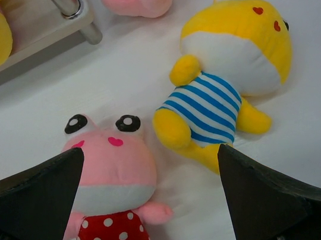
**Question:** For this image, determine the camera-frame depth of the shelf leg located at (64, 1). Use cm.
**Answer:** ~26 cm

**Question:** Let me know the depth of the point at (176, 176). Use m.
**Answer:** ~0.28 m

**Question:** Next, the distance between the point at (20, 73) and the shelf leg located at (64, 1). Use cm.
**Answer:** ~16 cm

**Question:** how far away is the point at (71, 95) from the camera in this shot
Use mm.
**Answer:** ~334 mm

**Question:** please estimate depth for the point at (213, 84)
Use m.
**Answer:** ~0.23 m

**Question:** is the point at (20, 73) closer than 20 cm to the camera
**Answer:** no

